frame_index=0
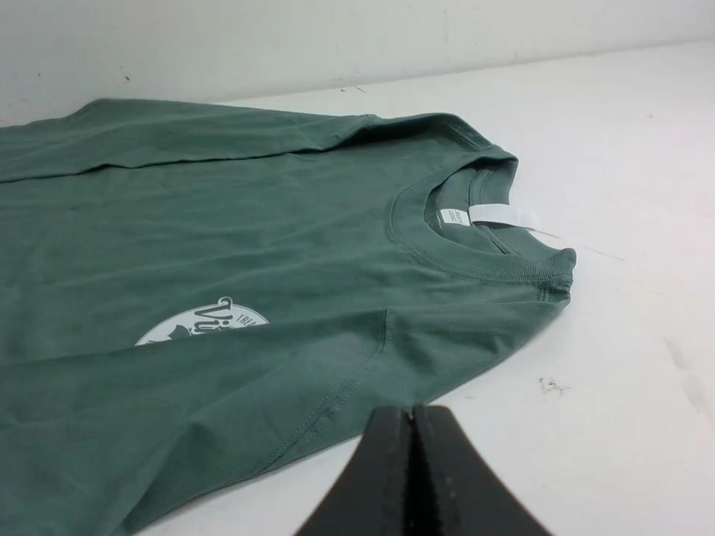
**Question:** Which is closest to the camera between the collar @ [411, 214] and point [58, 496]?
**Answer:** point [58, 496]

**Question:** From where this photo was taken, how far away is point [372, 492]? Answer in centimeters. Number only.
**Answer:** 8

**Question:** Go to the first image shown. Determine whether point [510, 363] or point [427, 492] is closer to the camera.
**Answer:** point [427, 492]

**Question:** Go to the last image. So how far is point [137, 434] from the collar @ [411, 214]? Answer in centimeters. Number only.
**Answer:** 24

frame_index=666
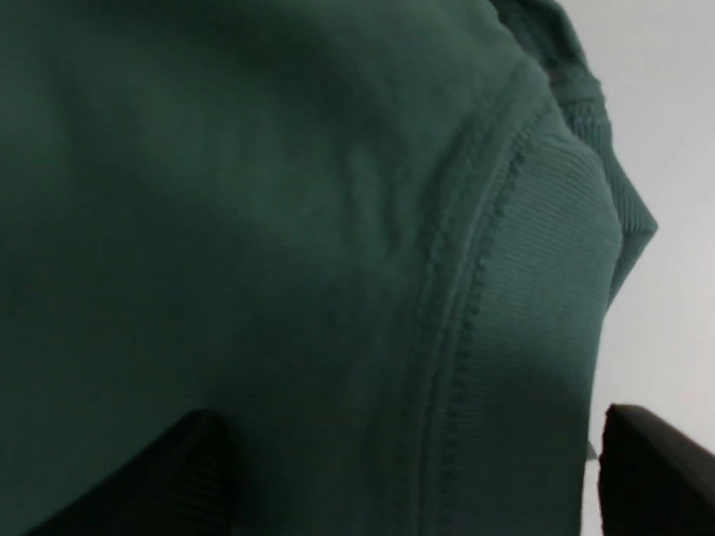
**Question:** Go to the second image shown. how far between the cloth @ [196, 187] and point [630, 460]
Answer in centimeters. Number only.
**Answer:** 8

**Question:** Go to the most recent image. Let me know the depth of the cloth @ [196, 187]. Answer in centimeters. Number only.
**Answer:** 12

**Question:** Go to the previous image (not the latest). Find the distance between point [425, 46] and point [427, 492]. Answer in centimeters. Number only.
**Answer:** 70

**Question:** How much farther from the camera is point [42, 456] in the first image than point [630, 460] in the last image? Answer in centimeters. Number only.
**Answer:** 21

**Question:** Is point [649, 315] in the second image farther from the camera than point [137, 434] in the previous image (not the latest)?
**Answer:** no

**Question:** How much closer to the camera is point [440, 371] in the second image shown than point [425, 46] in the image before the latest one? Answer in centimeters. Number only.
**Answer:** 63

